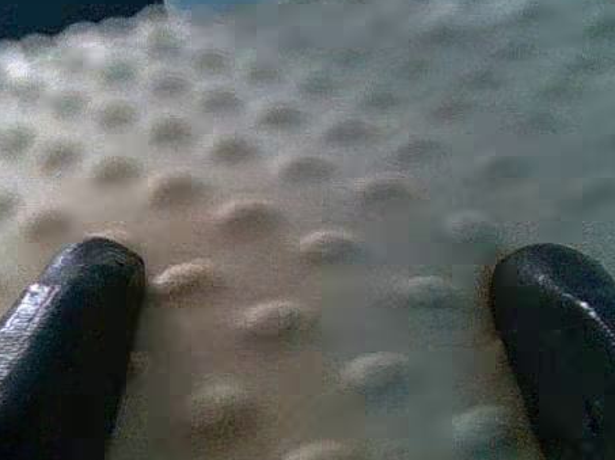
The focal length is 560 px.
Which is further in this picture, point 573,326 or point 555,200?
point 555,200

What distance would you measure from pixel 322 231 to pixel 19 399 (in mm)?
63

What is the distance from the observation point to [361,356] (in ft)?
0.30

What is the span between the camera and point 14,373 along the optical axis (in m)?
0.06

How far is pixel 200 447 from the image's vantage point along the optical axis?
0.08 metres

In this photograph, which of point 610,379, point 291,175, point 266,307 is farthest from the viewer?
point 291,175

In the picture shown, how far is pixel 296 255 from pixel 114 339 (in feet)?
0.12

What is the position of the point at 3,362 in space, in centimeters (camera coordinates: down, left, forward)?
(1.5, 3.5, 6.1)

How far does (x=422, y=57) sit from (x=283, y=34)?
3.9 cm

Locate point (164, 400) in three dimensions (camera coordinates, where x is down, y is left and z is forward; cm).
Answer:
(2.7, 2.3, 8.7)

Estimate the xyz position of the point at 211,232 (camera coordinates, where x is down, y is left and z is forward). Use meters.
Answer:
(0.001, 0.019, 0.109)

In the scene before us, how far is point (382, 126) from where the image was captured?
0.13m

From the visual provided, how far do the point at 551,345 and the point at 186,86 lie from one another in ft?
0.35

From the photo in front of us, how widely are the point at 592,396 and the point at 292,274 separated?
0.05 metres

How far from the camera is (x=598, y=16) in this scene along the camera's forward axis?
147 mm

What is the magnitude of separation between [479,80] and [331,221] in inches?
2.22

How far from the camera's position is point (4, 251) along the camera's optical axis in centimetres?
10.8

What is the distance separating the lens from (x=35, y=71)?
0.502ft

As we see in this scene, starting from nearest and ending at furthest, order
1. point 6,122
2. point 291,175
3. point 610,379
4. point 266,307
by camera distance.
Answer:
point 610,379 → point 266,307 → point 291,175 → point 6,122

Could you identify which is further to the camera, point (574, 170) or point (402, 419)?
point (574, 170)

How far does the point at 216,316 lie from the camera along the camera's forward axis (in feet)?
0.32

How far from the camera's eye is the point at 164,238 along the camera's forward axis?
0.11 metres

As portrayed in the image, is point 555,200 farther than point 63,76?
No
